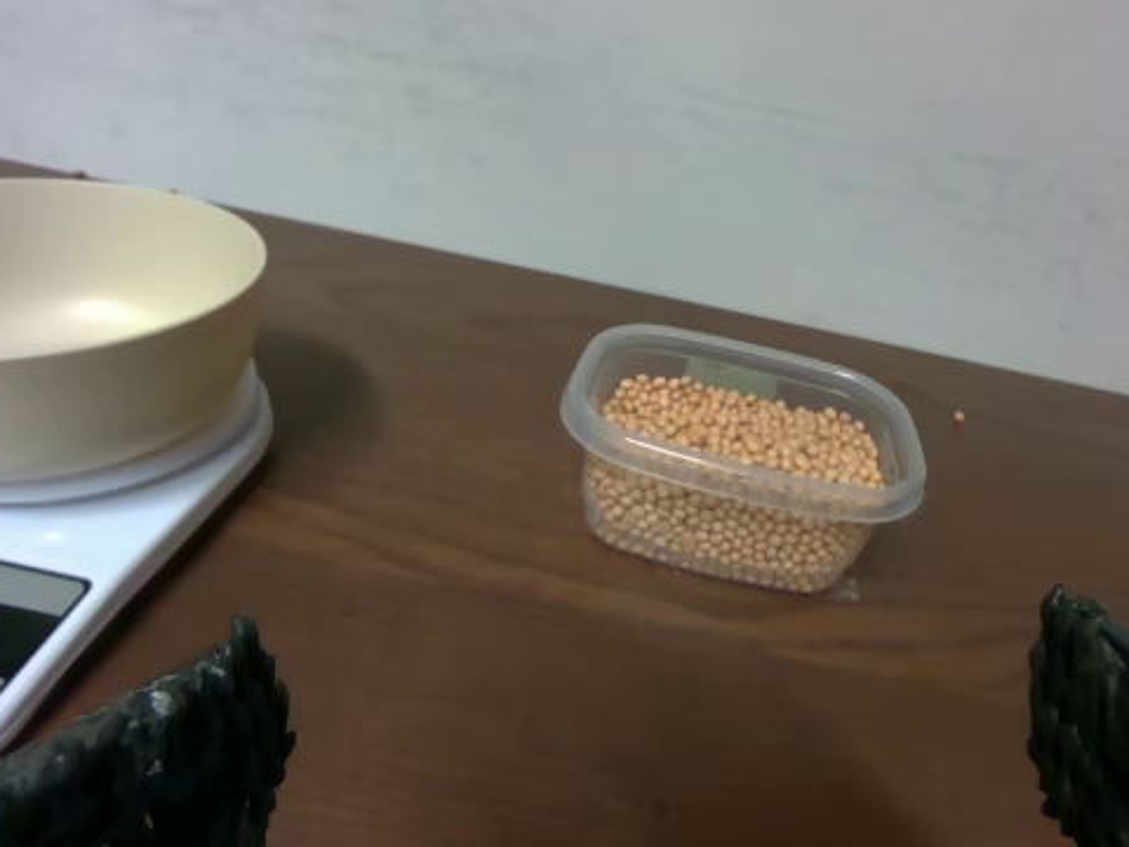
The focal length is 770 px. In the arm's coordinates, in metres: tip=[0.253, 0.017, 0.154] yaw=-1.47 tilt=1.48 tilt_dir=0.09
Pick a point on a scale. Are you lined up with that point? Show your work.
Scale: pixel (24, 556)
Spot straight below the gripper: below the picture
Offset right in the picture ~ -0.198 m
Offset up in the picture ~ 0.141 m
Picture right, in the arm's axes = (cos(yaw), sin(yaw)) = (cos(-1.47), sin(-1.47)) = (0.101, -0.995)
Picture up, in the arm's axes = (-sin(yaw), cos(yaw)) = (0.995, 0.101)
Move = offset right * picture right + offset up * picture up = -0.198 * (0.101, -0.995) + 0.141 * (0.995, 0.101) = (0.120, 0.211) m
Goal = tip + move = (0.253, 0.017) + (0.120, 0.211) = (0.373, 0.228) m
Distance to move = sqrt(0.120**2 + 0.211**2) = 0.243 m
Lined up (within 0.02 m)? 0.243 >= 0.02, so no
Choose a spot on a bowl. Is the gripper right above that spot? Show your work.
Bowl: pixel (76, 283)
Spot straight below the gripper: below the picture
Offset right in the picture ~ -0.255 m
Offset up in the picture ~ 0.272 m
Picture right, in the arm's axes = (cos(yaw), sin(yaw)) = (cos(-1.47), sin(-1.47)) = (0.101, -0.995)
Picture up, in the arm's axes = (-sin(yaw), cos(yaw)) = (0.995, 0.101)
Move = offset right * picture right + offset up * picture up = -0.255 * (0.101, -0.995) + 0.272 * (0.995, 0.101) = (0.245, 0.281) m
Goal = tip + move = (0.253, 0.017) + (0.245, 0.281) = (0.498, 0.298) m
Distance to move = sqrt(0.245**2 + 0.281**2) = 0.373 m
Lined up (within 0.02 m)? 0.373 >= 0.02, so no
